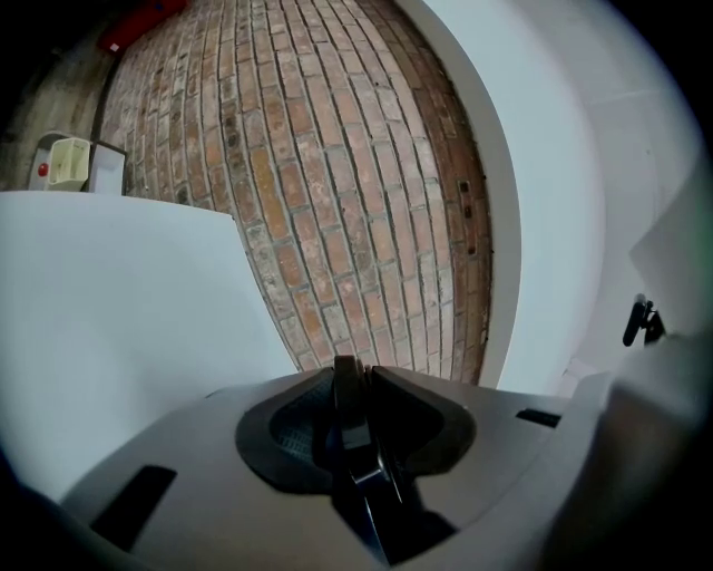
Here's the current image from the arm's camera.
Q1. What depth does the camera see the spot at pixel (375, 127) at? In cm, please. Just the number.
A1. 32.9

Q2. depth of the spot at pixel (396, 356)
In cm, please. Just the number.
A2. 50.8

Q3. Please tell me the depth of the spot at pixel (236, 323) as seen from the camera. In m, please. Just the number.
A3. 0.266

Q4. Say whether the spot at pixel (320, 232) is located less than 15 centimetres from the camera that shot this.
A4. no

